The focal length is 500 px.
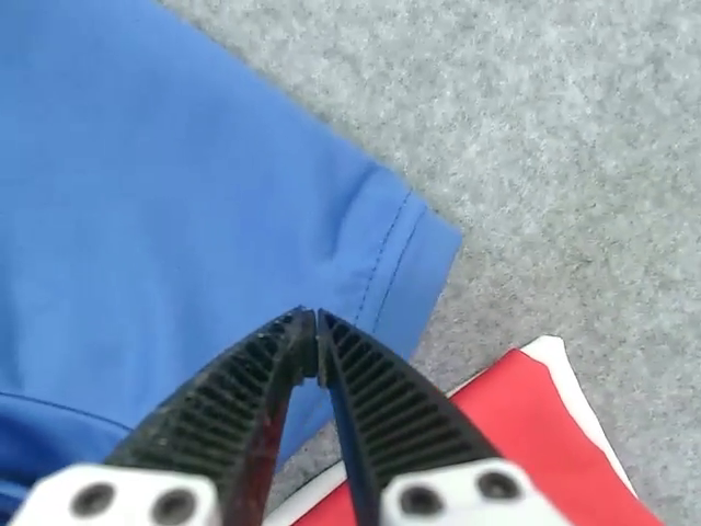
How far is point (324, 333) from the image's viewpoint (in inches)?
4.88

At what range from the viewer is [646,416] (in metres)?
0.227

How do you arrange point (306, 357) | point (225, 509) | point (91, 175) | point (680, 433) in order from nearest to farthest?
point (225, 509), point (306, 357), point (91, 175), point (680, 433)

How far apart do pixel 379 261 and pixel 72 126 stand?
11.0 centimetres

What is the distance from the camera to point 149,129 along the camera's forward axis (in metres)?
0.162

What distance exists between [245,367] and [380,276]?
0.083 metres

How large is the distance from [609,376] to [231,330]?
0.163 metres

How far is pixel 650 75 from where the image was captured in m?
0.188

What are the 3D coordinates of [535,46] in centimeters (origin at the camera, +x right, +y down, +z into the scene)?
(6.8, -7.5, 17.9)

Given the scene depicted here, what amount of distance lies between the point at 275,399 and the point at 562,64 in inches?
6.19

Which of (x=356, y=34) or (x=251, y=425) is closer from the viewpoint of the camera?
(x=251, y=425)

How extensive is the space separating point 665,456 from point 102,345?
0.826ft

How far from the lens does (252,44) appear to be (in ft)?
0.531

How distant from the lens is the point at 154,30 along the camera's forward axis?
15.5 cm

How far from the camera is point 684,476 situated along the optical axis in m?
0.240

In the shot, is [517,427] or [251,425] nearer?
[251,425]

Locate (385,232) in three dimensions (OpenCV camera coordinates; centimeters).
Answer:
(1.4, -0.9, 18.1)

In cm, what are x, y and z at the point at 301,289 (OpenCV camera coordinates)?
(-1.6, 1.2, 18.4)

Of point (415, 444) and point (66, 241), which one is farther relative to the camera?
point (66, 241)

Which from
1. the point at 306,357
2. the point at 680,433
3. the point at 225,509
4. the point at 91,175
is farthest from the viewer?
the point at 680,433

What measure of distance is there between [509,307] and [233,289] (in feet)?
0.359

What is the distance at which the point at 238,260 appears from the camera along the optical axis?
0.177 metres

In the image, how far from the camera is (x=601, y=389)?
0.219 meters
